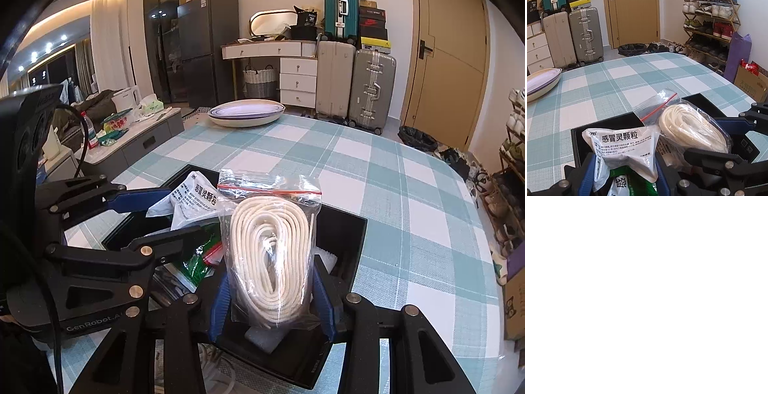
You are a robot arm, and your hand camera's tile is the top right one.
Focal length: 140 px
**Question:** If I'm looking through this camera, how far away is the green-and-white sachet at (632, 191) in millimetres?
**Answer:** 102 millimeters.

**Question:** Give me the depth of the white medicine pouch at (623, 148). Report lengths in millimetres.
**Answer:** 116 millimeters.

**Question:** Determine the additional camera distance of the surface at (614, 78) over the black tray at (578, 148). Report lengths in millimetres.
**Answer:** 266 millimeters.

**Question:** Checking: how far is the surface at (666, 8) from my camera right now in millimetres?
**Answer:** 2085 millimeters.

